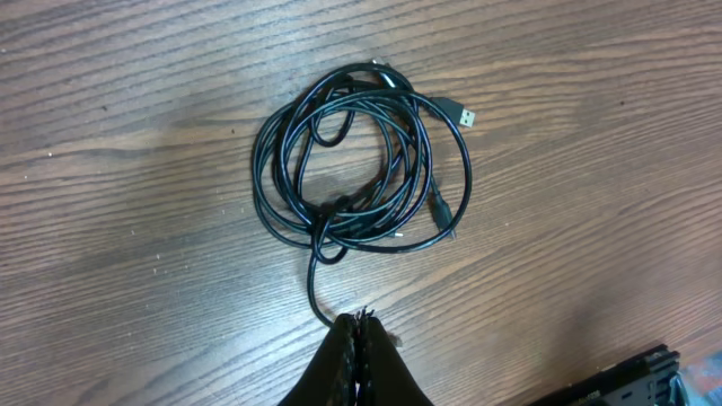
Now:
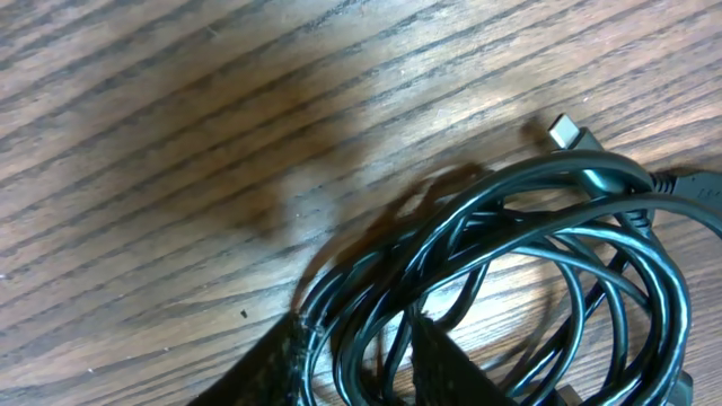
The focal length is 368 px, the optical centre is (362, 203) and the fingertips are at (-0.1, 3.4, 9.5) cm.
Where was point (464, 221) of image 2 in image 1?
[335, 89]
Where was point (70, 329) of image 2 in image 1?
[149, 121]
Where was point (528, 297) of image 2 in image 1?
[372, 153]
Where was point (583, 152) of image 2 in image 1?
[381, 67]
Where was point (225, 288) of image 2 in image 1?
[226, 114]
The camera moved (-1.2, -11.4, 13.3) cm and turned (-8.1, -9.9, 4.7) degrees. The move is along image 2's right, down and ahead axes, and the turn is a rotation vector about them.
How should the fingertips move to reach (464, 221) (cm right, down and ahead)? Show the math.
Match in image 1: (335, 89)
Lens distortion: small
With the camera's turn undone = (335, 89) rotated by (8.1, 9.9, -4.7) degrees = (387, 29)
Parallax in y = 29 - 221 = -192 px
Pixels from centre = 29 - 203 = -174 px
Depth = (focal length * move down - pixels from centre * move ahead) / parallax = (368 * (-11.4) - (-174) * 13.3) / (-192) = (-4195.2 - (-2314.2)) / (-192) = -1881 / (-192) = 9.8 cm
Right of the camera = (x - centre x) * depth / focal length = (464 - 362) * 9.8 / 368 = 2.7 cm
Down from the camera = (y - centre y) * depth / focal length = (221 - 203) * 9.8 / 368 = 0.5 cm
Offset = (right, down, depth) - fingertips = (2.7, 0.5, 9.8) - (-0.1, 3.4, 9.5) = (2.8, -2.9, 0.3) cm
Between the fingers? no
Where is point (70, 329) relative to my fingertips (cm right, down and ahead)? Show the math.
Match in image 1: (149, 121)
Lens distortion: small
With the camera's turn undone = (149, 121) rotated by (8.1, 9.9, -4.7) degrees = (213, 88)
Parallax in y = 88 - 329 = -241 px
Pixels from centre = 88 - 203 = -115 px
Depth = (focal length * move down - pixels from centre * move ahead) / parallax = (368 * (-11.4) - (-115) * 13.3) / (-241) = (-4195.2 - (-1529.5)) / (-241) = -2665.7 / (-241) = 11.1 cm
Right of the camera = (x - centre x) * depth / focal length = (70 - 362) * 11.1 / 368 = -8.8 cm
Down from the camera = (y - centre y) * depth / focal length = (329 - 203) * 11.1 / 368 = 3.8 cm
Offset = (right, down, depth) - fingertips = (-8.8, 3.8, 11.1) - (-0.1, 3.4, 9.5) = (-8.7, 0.4, 1.6) cm
Between the fingers? no
